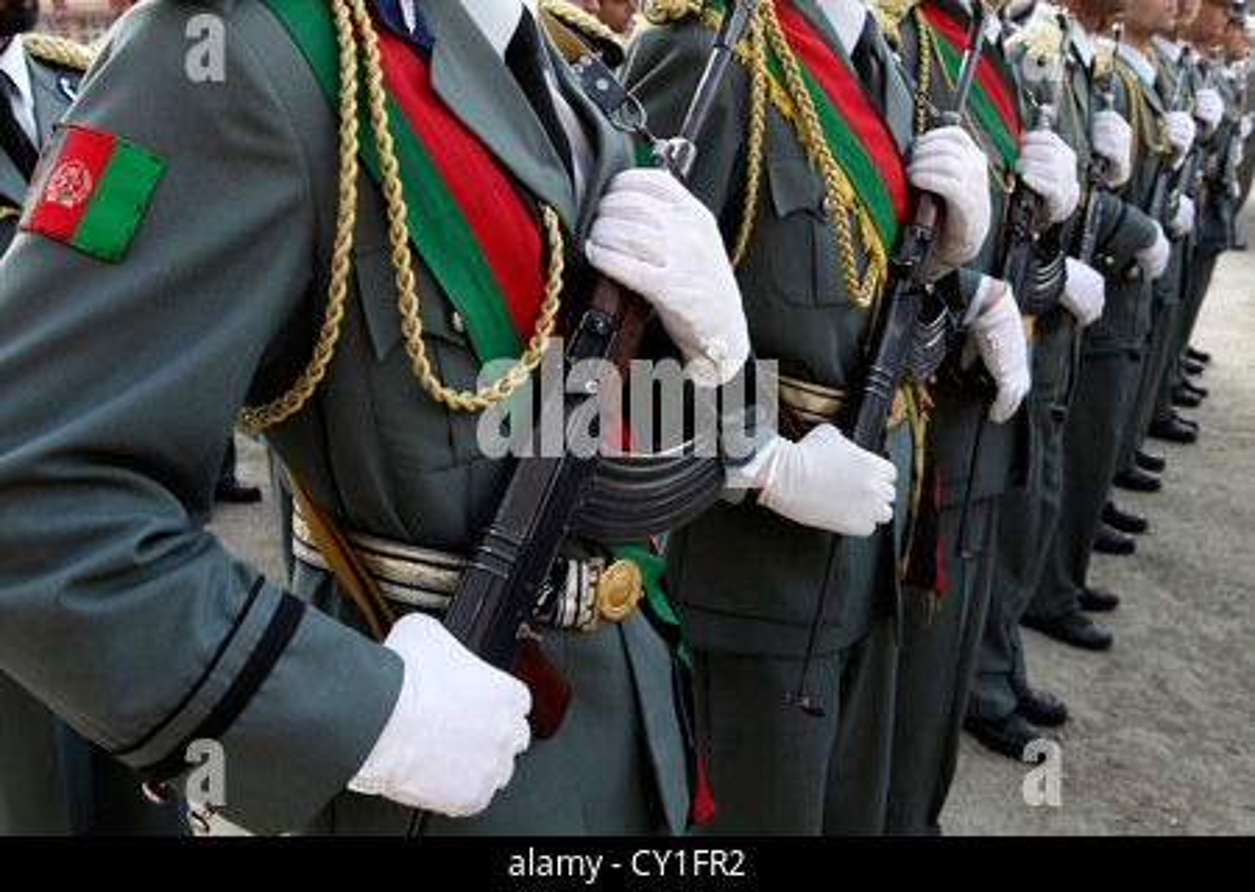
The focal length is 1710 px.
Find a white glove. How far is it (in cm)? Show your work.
Location: (673, 268)
Endpoints: (617, 177), (734, 374)
Size in pixels = √((734 − 617)² + (374 − 177)²) = 229 px
Real size ≈ 18.3 cm
Distance from the camera = focal length × real size / size in pixels = 1710 × 18.3 / 229 = 136.7 cm
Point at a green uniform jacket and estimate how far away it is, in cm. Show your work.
Location: (1114, 218)
Endpoints: (1030, 486), (1041, 6)
Size in pixels = √((1041 − 1030)² + (486 − 6)²) = 480 px
Real size ≈ 73.3 cm
Distance from the camera = focal length × real size / size in pixels = 1710 × 73.3 / 480 = 261.1 cm
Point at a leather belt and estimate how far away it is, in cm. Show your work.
Location: (444, 575)
Endpoints: (294, 550), (637, 603)
Size in pixels = √((637 − 294)² + (603 − 550)²) = 347 px
Real size ≈ 27.0 cm
Distance from the camera = focal length × real size / size in pixels = 1710 × 27.0 / 347 = 133.1 cm
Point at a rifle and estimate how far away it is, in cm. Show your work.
Location: (1022, 271)
Endpoints: (960, 556), (1072, 20)
Size in pixels = √((1072 − 960)² + (556 − 20)²) = 548 px
Real size ≈ 71.4 cm
Distance from the camera = focal length × real size / size in pixels = 1710 × 71.4 / 548 = 222.8 cm
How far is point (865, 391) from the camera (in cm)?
175.5
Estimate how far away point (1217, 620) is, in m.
3.239
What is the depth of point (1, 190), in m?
1.749
